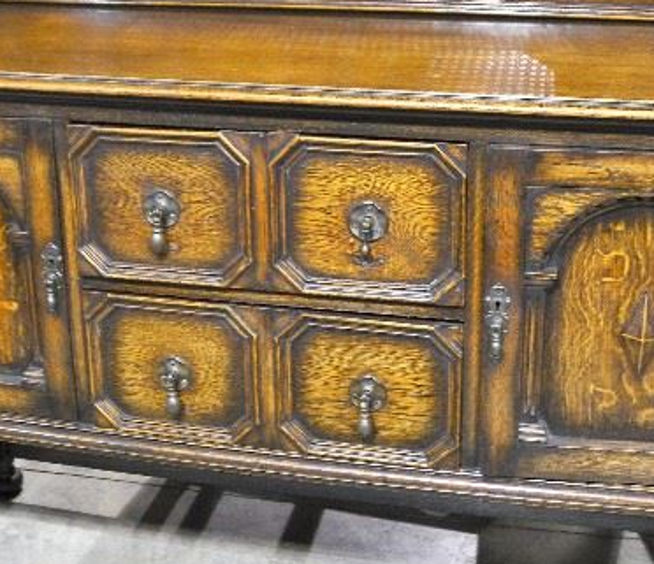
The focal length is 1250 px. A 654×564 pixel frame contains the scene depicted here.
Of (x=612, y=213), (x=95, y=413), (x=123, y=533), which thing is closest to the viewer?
(x=612, y=213)

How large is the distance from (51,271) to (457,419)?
2.42ft

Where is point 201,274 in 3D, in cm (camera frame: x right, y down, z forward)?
(-21, -1, 209)

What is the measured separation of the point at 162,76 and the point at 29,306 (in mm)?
516

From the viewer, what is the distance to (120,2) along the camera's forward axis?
8.24 ft

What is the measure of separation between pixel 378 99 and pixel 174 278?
19.5 inches

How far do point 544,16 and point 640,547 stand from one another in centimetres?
120

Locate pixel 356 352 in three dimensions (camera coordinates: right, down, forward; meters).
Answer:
(0.05, 0.12, 2.08)

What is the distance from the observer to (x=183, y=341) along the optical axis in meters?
2.17

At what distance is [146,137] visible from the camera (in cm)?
202

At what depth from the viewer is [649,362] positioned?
197 cm

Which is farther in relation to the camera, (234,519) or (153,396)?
(234,519)

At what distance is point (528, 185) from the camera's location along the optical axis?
74.1 inches

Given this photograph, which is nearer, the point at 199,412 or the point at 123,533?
the point at 199,412

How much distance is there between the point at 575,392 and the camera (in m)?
2.02

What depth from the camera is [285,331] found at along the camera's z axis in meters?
2.10

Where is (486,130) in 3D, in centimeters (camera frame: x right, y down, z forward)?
(24, -23, 186)

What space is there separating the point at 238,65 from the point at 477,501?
0.93m

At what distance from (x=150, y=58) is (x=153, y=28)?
255 mm

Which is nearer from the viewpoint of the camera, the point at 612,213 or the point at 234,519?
the point at 612,213

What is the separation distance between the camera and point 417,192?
193cm

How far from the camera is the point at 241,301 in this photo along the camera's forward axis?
209 centimetres

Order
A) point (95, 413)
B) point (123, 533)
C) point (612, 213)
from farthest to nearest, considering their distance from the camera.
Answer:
point (123, 533) > point (95, 413) > point (612, 213)
